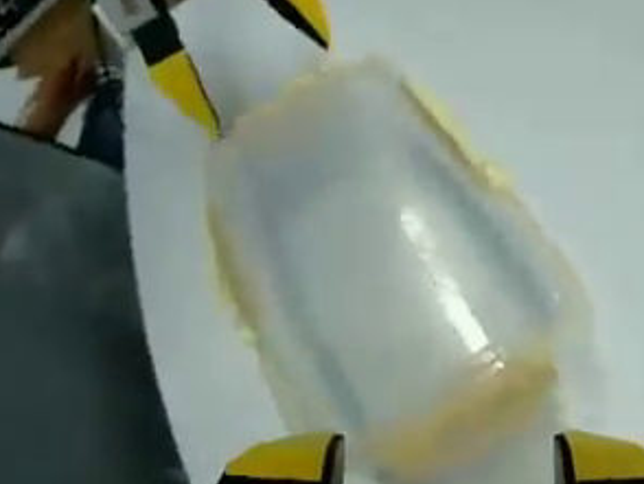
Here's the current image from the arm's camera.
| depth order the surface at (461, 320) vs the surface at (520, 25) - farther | the surface at (520, 25) |
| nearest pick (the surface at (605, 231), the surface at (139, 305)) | the surface at (605, 231) |
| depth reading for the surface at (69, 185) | 0.381 m |
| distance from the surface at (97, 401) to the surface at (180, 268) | 0.109 m |
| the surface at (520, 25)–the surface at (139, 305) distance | 0.355 m |
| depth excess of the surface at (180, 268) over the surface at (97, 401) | 0.046 m |
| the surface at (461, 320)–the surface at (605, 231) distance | 0.086 m |
